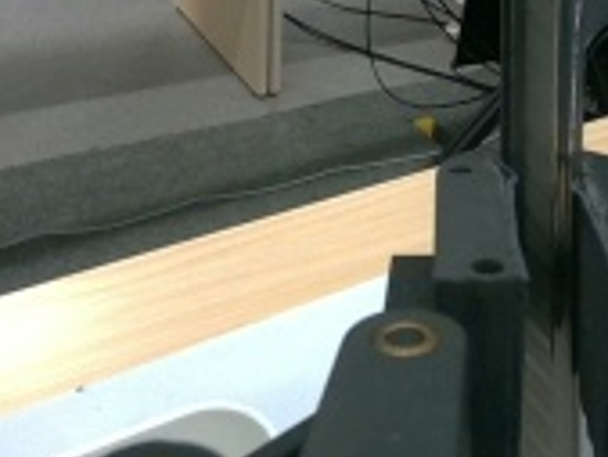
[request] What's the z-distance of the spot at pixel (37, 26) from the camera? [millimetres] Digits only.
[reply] 2190
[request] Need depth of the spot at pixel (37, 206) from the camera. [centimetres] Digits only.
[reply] 158.5
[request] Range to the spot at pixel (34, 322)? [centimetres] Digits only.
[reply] 44.9
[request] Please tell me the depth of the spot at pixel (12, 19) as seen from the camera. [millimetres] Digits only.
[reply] 2211
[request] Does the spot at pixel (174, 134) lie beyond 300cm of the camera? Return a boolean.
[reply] False
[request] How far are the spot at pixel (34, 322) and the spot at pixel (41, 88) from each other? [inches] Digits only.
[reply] 62.8
